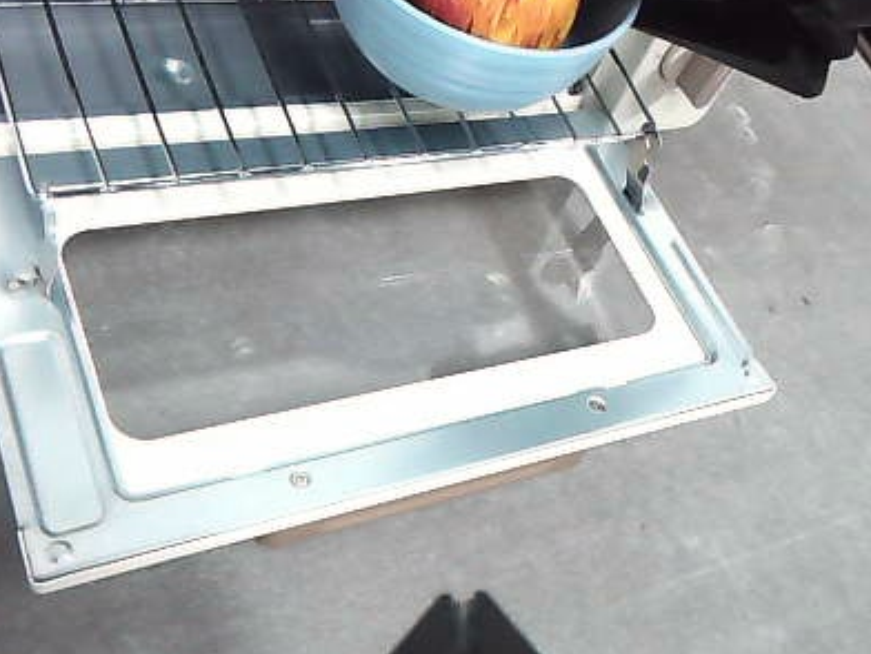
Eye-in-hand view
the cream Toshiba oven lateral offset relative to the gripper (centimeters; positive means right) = -8.0
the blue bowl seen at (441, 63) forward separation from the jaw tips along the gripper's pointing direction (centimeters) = 25.6
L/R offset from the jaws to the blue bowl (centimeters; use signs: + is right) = -1.0
